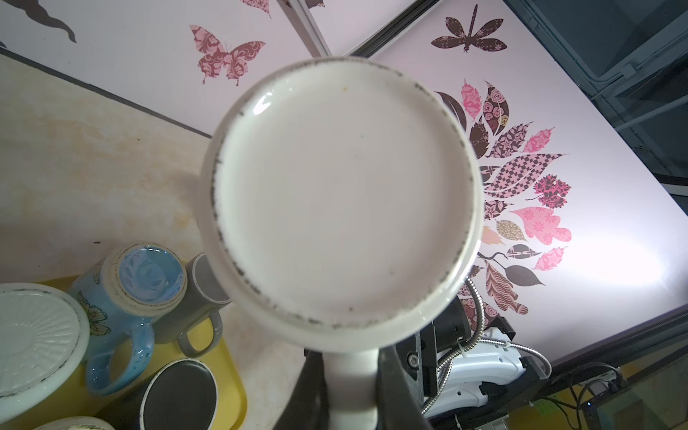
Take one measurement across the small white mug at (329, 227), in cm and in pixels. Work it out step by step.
Physical span ≈ 7.2 cm
Endpoints: (206, 152), (450, 302)
Span in pixels = √((450 − 206)² + (302 − 152)²) = 286 px
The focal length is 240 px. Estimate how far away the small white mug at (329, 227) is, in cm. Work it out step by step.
Distance from the camera = focal length × physical span ÷ span in pixels = 240 × 7.2 ÷ 286 = 6.0 cm
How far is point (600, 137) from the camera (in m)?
0.623
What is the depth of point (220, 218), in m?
0.059
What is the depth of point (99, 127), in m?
0.430
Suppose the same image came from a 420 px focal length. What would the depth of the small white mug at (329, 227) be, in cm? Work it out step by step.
Distance from the camera = focal length × physical span ÷ span in pixels = 420 × 7.2 ÷ 286 = 10.6 cm
